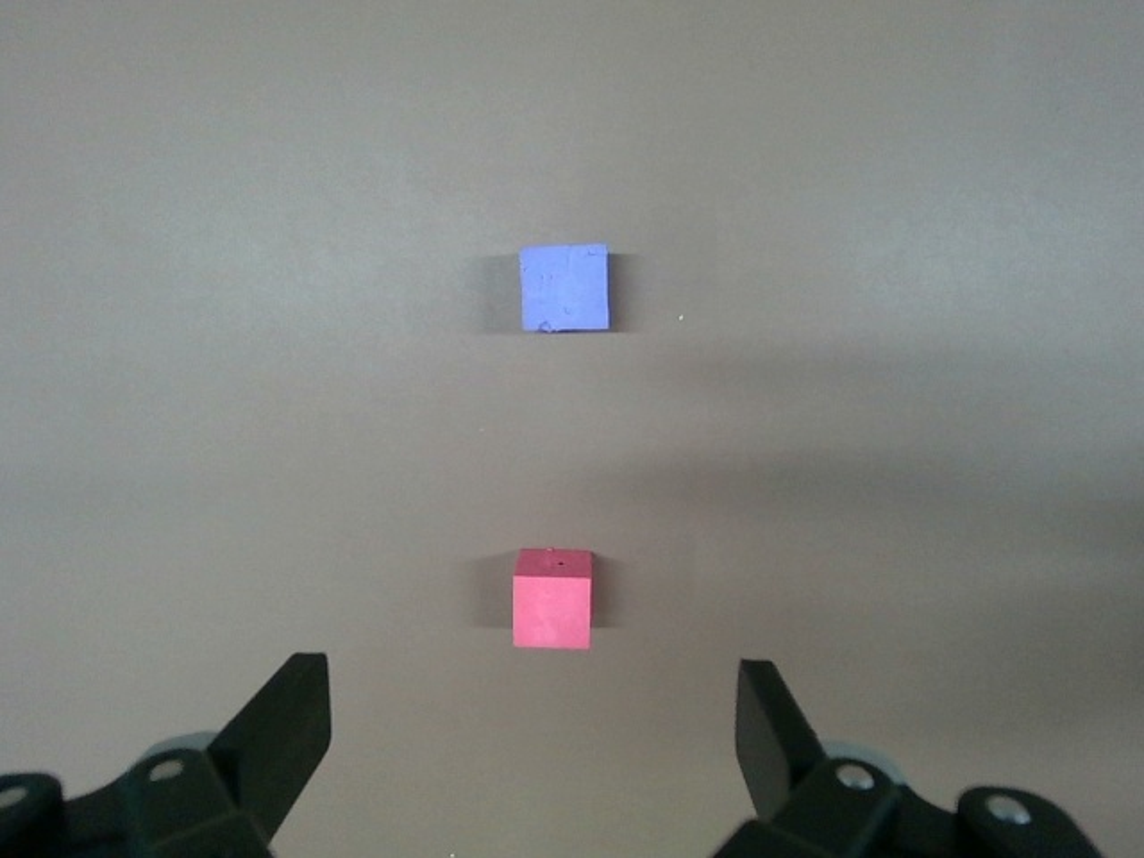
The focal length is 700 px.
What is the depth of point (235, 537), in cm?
58.3
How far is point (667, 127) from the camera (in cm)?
52.3
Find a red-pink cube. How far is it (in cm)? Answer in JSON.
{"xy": [555, 576], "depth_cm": 53.4}
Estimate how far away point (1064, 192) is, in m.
0.53
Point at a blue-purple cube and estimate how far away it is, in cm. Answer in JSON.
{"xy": [562, 276], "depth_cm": 48.7}
